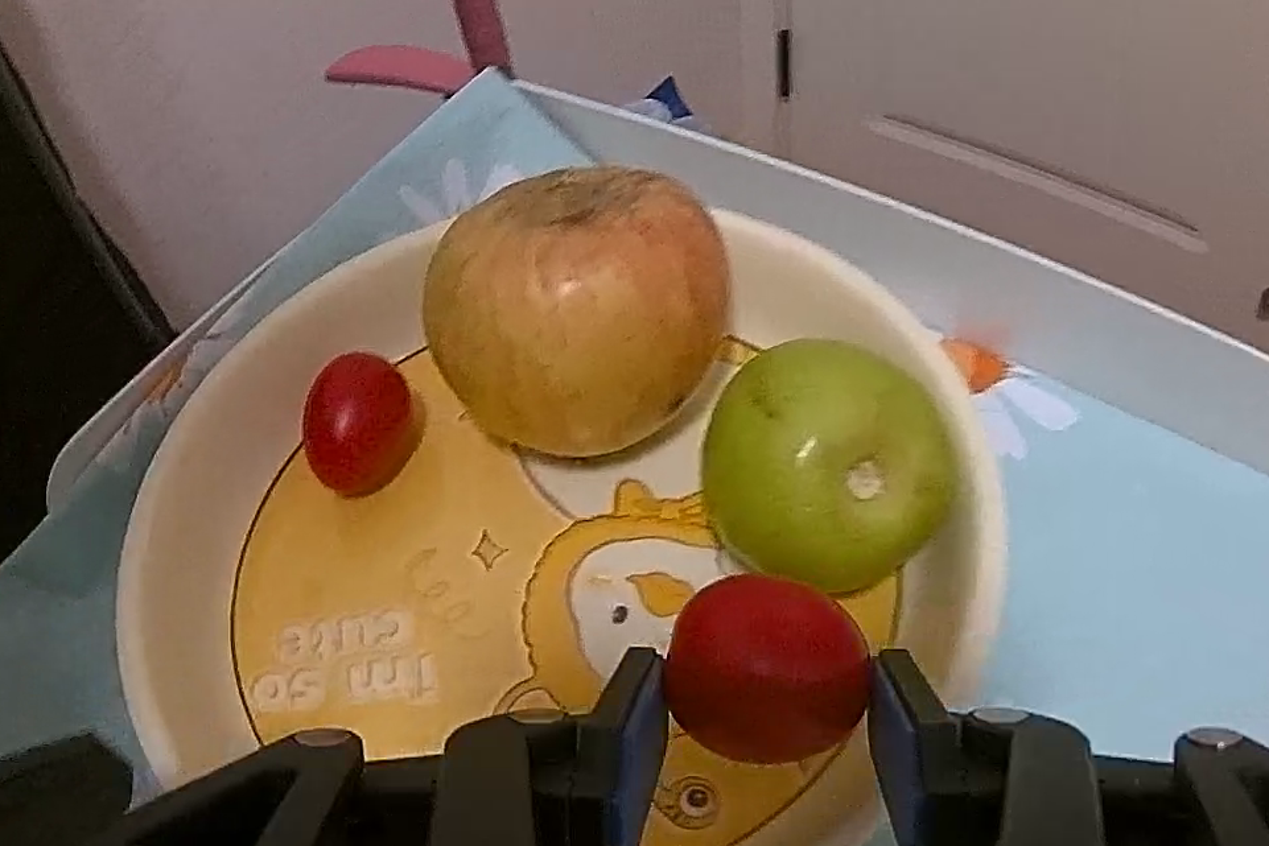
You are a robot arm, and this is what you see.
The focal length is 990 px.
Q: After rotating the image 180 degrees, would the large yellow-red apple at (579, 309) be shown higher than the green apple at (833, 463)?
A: no
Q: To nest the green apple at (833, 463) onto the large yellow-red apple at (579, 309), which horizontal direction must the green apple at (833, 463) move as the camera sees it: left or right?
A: left
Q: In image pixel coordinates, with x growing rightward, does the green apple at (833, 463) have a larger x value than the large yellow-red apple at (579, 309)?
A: yes
